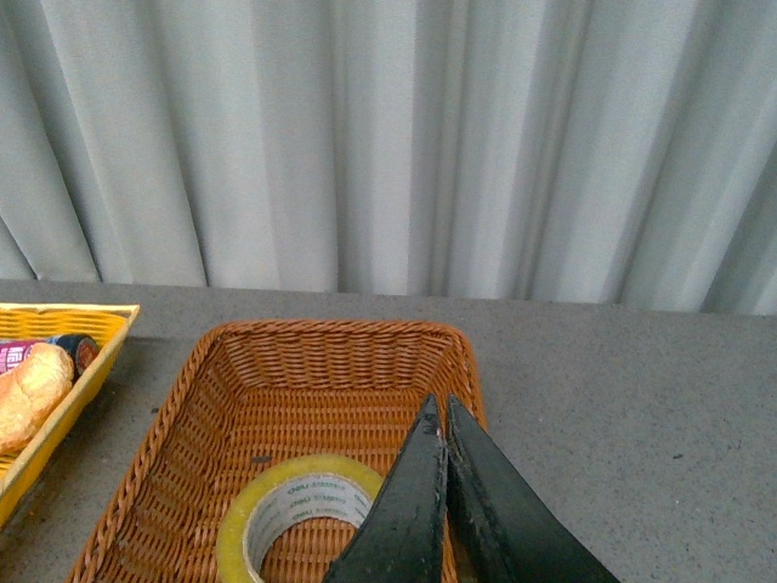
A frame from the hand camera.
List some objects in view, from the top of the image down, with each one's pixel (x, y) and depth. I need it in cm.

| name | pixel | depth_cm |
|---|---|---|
| yellow basket | [109, 326] | 47.7 |
| dark cylindrical can | [81, 349] | 45.0 |
| bread roll | [29, 391] | 38.2 |
| brown woven basket | [250, 397] | 44.7 |
| yellow tape roll | [294, 491] | 31.9 |

